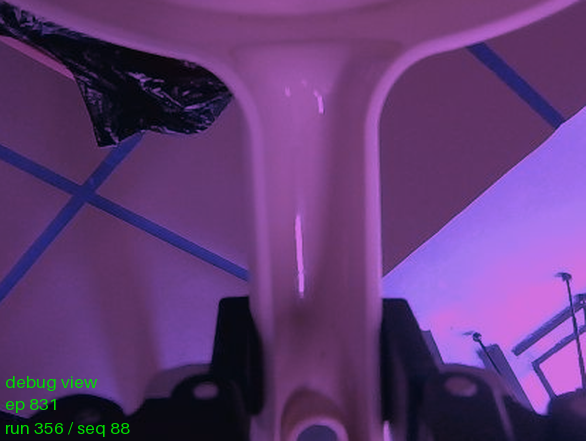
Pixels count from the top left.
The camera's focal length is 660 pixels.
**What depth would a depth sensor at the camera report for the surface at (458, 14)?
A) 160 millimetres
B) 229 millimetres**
A) 160 millimetres

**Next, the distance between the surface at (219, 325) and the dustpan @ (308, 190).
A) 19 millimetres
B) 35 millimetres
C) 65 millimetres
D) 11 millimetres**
B) 35 millimetres

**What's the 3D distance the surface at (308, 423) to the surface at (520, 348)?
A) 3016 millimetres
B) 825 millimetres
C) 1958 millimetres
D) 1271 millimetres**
C) 1958 millimetres

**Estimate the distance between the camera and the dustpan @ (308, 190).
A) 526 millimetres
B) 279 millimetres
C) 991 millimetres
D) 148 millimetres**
D) 148 millimetres

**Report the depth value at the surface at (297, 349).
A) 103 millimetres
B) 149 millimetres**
B) 149 millimetres

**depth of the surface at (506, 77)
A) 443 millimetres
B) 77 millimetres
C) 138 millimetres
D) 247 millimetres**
A) 443 millimetres

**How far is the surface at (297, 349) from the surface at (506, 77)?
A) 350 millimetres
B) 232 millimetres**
A) 350 millimetres

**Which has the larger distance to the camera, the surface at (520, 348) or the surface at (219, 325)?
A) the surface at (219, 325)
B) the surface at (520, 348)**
B) the surface at (520, 348)

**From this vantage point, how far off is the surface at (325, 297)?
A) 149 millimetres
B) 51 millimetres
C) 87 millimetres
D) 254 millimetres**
A) 149 millimetres

